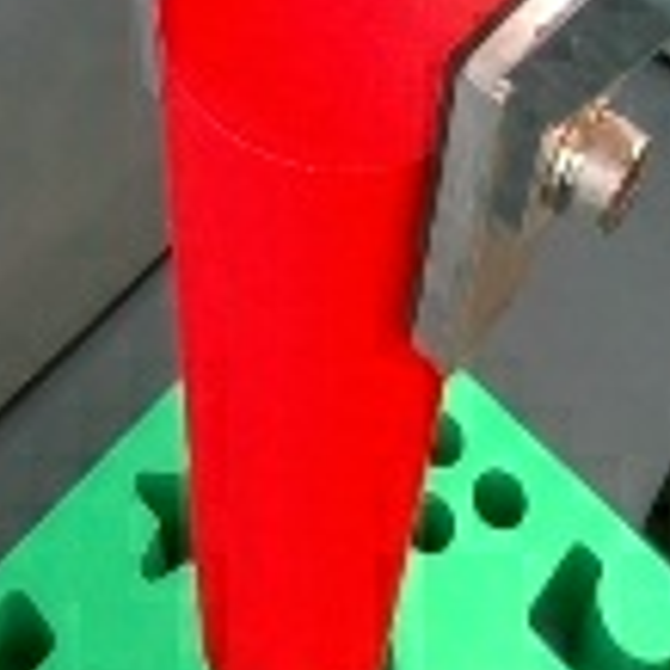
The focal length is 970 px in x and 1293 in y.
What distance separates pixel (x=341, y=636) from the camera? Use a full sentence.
Seen from the camera, pixel (x=341, y=636) lies at a depth of 21.5 cm.
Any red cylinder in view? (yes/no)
Yes.
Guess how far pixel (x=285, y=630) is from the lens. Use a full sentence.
From where the picture was taken, pixel (x=285, y=630) is about 21.1 cm away.
